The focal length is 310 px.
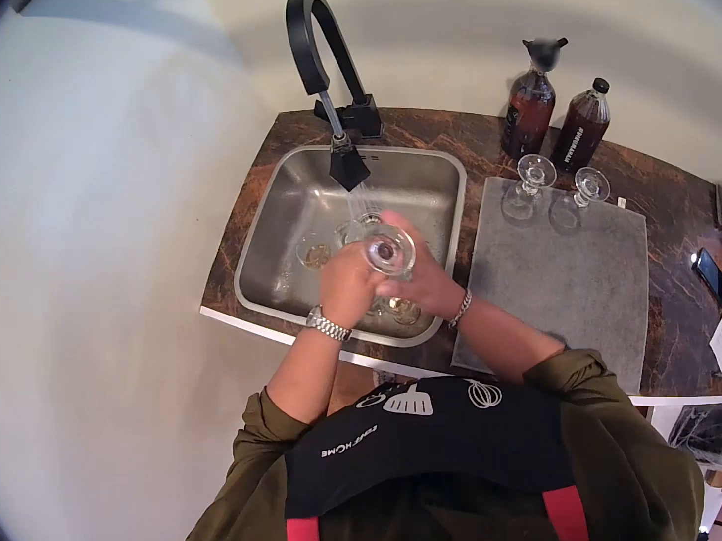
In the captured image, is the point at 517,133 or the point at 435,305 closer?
the point at 435,305

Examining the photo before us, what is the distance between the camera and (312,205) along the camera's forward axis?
33.55 inches

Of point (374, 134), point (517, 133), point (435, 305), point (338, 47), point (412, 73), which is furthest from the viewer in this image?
point (374, 134)

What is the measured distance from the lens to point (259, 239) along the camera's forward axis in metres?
0.719

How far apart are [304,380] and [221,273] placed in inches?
17.85

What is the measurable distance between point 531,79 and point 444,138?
269 mm

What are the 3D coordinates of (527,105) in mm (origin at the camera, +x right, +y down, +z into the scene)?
(295, -305, 433)

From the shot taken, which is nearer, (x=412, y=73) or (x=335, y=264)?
(x=335, y=264)

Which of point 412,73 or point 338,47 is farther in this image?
point 412,73

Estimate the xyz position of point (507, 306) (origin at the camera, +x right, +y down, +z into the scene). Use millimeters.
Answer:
(257, 65, 490)

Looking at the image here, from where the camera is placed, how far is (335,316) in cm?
37.1

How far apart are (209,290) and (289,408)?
1.515 feet

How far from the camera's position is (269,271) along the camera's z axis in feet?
2.479

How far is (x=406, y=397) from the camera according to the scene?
288 millimetres

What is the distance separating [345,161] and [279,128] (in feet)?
1.543

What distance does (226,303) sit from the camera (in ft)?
2.144

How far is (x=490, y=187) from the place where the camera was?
0.563m

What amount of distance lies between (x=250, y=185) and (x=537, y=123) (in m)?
0.689

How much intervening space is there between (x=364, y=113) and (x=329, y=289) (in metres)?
0.494

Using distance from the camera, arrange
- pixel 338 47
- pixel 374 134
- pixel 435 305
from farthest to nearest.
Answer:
pixel 374 134
pixel 338 47
pixel 435 305

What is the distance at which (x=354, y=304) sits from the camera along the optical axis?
37.1 centimetres

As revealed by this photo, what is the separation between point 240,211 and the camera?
720 millimetres

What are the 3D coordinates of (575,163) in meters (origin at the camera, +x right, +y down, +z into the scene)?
(0.445, -0.231, 0.492)
